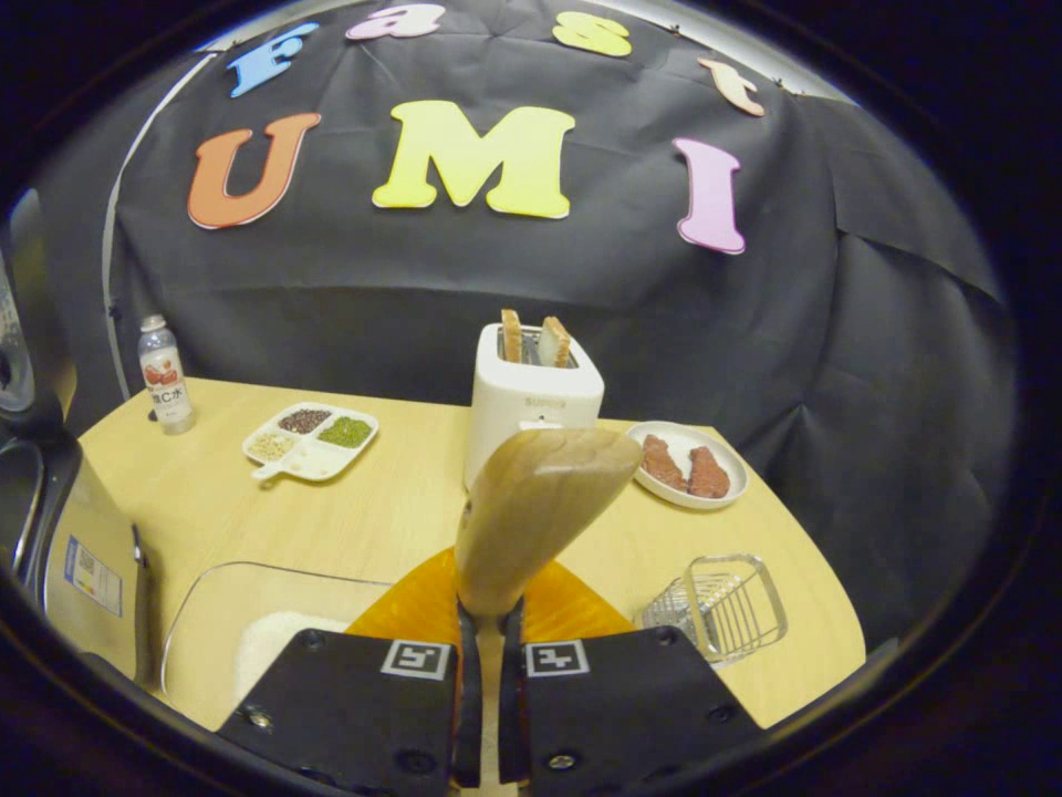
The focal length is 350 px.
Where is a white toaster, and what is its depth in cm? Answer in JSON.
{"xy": [530, 396], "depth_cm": 29.5}
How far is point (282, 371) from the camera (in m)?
0.61
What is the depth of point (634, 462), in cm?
7.2
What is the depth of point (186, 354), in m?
0.56
